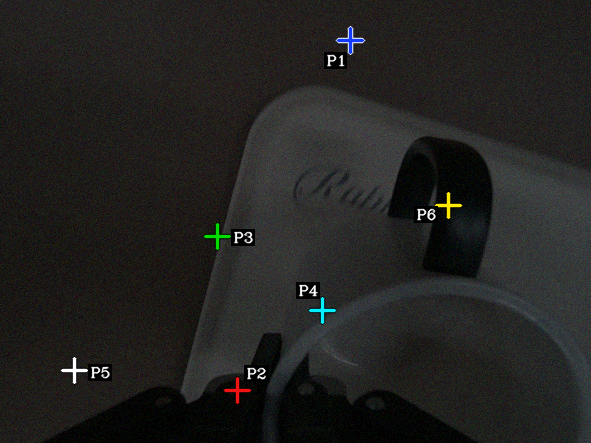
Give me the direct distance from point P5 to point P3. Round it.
Point P5 and point P3 sit about 12 centimeters from each other.
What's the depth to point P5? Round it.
The camera is separated from point P5 by 25 centimeters.
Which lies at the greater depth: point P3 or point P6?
Between point P3 and point P6, the more distant from the lens is point P3.
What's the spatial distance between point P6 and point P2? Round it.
Point P6 and point P2 are 8 centimeters apart.
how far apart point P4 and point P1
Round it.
Taking depth into account, point P4 and point P1 are 15 centimeters apart.
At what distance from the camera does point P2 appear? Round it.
Along the camera's viewing axis, point P2 is 12 centimeters out.
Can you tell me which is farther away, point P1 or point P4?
Comparing point P4 and point P1, the more distant object is point P1.
